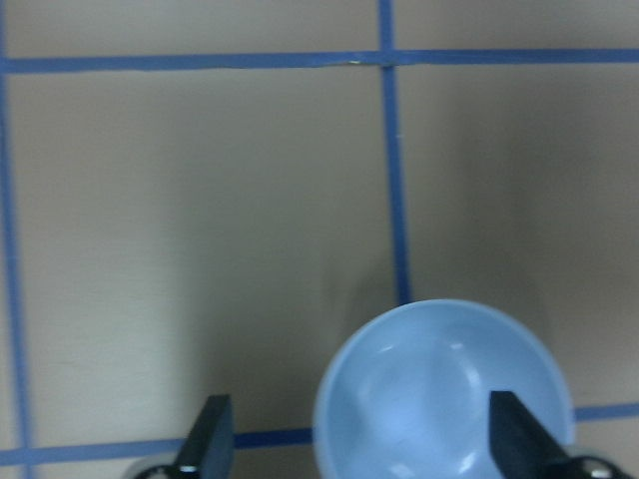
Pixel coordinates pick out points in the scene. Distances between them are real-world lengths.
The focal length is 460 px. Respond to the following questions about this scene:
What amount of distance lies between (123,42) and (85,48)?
1.01 inches

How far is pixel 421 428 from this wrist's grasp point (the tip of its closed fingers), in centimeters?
16.2

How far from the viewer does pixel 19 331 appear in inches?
12.21

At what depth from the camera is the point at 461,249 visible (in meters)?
0.320

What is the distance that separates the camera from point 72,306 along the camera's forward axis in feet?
1.023

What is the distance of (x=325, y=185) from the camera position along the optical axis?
31.7cm

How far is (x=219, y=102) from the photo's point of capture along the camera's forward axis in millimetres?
314

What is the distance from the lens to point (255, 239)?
31.6 centimetres

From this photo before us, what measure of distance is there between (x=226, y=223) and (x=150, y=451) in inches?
6.41

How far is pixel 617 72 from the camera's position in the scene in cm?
32.4

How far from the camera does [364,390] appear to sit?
0.298 metres

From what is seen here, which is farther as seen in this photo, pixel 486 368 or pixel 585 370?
pixel 585 370

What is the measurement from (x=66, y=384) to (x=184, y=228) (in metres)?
0.132

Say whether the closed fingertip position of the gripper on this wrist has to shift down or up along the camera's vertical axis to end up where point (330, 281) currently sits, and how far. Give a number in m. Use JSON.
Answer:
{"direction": "up", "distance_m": 0.030}

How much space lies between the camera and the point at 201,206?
1.030 feet

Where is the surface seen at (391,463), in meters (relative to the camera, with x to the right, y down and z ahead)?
(0.045, 0.143, 0.297)

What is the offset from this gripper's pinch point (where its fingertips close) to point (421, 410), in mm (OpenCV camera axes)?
(52, 52, 140)

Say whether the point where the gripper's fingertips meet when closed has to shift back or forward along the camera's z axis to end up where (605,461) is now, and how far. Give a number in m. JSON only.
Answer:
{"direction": "back", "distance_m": 0.057}

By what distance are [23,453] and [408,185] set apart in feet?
1.045

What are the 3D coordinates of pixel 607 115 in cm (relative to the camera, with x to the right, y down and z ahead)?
(20.0, -8.9, 32.4)

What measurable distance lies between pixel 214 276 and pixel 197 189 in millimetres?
61

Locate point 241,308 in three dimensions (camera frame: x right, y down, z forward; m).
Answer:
(-0.055, 0.046, 0.316)

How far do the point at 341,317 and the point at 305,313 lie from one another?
0.026 metres
